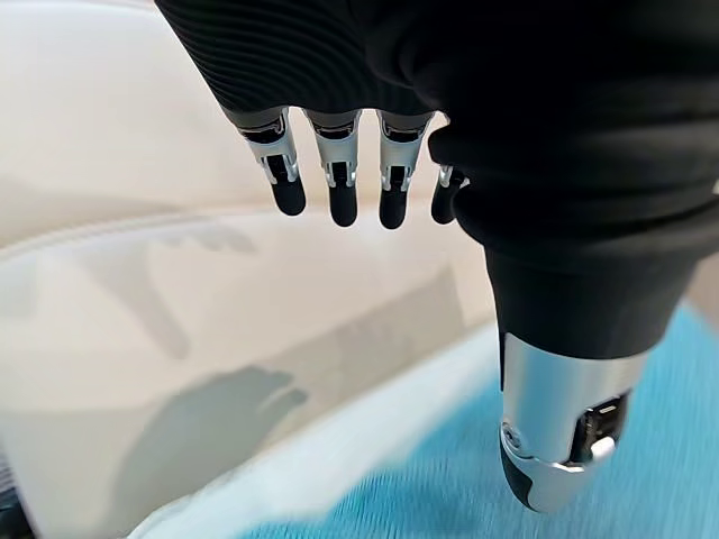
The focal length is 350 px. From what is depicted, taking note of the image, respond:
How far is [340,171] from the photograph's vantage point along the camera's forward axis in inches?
6.73

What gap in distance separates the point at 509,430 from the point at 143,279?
225 millimetres

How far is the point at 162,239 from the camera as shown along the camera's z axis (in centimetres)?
22.9

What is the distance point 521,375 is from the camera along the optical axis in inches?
2.72

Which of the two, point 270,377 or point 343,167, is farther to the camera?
point 270,377

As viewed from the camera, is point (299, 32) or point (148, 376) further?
point (148, 376)

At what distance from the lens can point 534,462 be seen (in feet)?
0.257

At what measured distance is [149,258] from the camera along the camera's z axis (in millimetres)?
223

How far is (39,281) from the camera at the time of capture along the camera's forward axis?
0.675ft

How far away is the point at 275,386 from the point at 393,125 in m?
0.182

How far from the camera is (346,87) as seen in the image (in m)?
0.078

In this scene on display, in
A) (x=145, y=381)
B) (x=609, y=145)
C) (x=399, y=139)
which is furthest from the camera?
(x=145, y=381)

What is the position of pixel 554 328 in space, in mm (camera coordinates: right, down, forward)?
(31, 7, 58)

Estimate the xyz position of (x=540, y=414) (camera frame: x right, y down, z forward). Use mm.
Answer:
(35, 25, 70)

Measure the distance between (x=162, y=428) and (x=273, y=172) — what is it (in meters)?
0.163

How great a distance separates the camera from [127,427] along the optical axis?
0.658 ft

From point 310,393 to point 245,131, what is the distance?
0.183m

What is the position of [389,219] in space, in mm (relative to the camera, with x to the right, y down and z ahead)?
(12, -38, 191)

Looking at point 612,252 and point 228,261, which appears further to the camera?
point 228,261

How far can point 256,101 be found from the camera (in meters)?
0.089

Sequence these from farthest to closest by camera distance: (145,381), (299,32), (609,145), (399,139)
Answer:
(145,381) → (399,139) → (299,32) → (609,145)
